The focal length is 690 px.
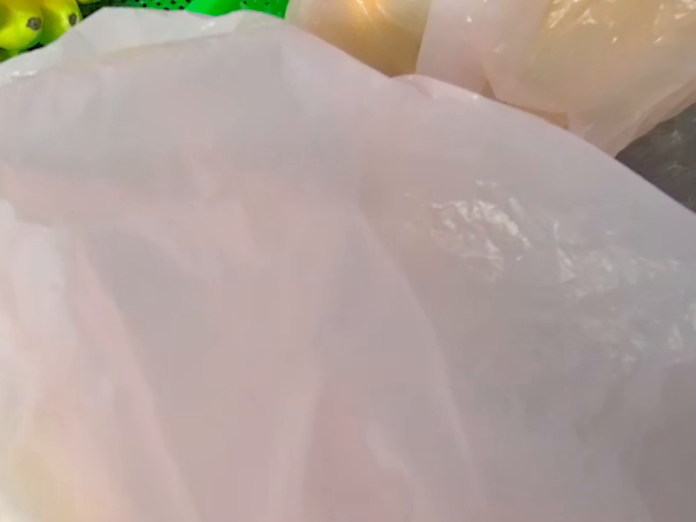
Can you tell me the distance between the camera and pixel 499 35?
234 millimetres

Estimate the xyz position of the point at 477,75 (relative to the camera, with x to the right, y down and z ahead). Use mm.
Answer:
(42, -58, 246)

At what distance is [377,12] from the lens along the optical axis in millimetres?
288

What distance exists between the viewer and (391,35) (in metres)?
0.286

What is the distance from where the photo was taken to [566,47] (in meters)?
0.236

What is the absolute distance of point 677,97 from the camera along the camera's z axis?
10.10 inches

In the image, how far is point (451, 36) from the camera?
0.239m

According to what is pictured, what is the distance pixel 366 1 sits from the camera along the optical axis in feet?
0.948

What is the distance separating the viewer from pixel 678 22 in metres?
0.241

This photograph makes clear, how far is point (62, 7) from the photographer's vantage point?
438mm
